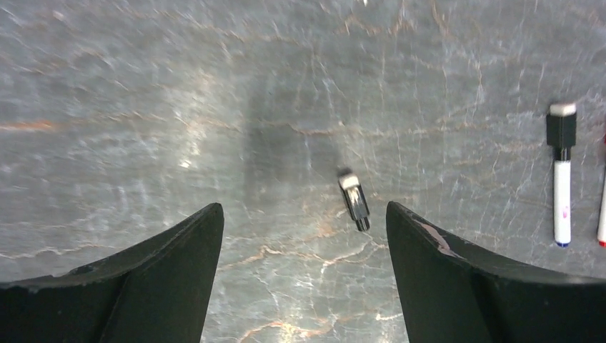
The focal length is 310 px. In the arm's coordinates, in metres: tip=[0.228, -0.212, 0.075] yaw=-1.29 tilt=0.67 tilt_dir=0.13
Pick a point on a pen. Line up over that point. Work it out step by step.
Pen: at (562, 111)
Going straight down, the gripper lands at: (293, 179)
Offset right in the picture ≈ 0.181 m
Offset up in the picture ≈ 0.044 m
Picture right, in the arm's axes = (cos(yaw), sin(yaw)) = (cos(-1.29), sin(-1.29)) = (0.277, -0.961)
Picture up, in the arm's axes = (-sin(yaw), cos(yaw)) = (0.961, 0.277)
Move = offset right · picture right + offset up · picture up = 0.181 · (0.277, -0.961) + 0.044 · (0.961, 0.277) = (0.092, -0.162) m
Target = tip + move = (0.228, -0.212) + (0.092, -0.162) = (0.320, -0.374) m
Distance to move = √(0.092² + (-0.162)²) = 0.186 m
Lined up before the move (within 0.02 m)? 0.186 ≥ 0.02, so no
